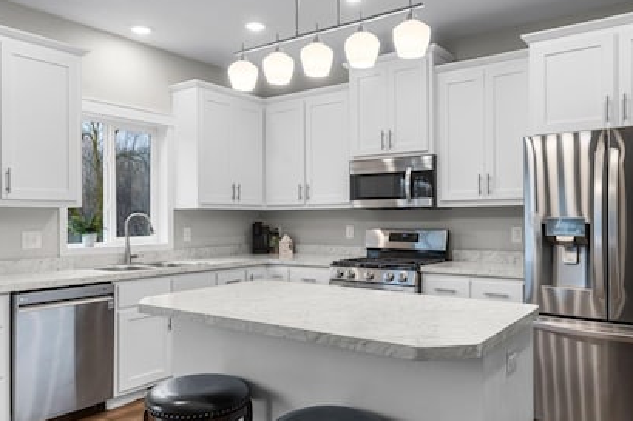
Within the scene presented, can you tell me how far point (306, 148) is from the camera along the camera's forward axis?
16.6 feet

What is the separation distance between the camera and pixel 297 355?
207 cm

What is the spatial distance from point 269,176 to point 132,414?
2584 millimetres

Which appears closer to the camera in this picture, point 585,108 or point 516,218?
point 585,108

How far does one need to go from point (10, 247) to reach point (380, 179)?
276cm

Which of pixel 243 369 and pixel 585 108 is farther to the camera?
pixel 585 108

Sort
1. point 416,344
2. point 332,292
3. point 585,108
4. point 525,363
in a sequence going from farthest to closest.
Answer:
point 585,108 → point 332,292 → point 525,363 → point 416,344

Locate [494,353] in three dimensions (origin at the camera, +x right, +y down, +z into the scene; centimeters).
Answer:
(59, 48, 174)

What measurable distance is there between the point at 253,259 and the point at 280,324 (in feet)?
10.0

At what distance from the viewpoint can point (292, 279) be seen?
462 cm

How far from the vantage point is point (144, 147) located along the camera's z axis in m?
4.75

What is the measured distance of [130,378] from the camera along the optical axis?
369cm

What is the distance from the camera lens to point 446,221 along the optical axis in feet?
14.8

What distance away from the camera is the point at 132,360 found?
3709mm

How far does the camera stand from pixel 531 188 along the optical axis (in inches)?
128

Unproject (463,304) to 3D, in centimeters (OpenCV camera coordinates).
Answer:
(61, 39, 220)

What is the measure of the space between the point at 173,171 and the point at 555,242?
3203 millimetres

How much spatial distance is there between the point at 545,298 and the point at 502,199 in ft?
3.32

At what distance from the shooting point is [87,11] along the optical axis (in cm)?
395

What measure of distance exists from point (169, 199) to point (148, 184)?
224 mm

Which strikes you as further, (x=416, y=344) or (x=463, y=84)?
(x=463, y=84)

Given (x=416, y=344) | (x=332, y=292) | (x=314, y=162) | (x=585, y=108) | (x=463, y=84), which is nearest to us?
(x=416, y=344)

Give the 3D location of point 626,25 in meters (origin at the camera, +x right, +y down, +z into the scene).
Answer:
(1.79, -1.06, 3.13)
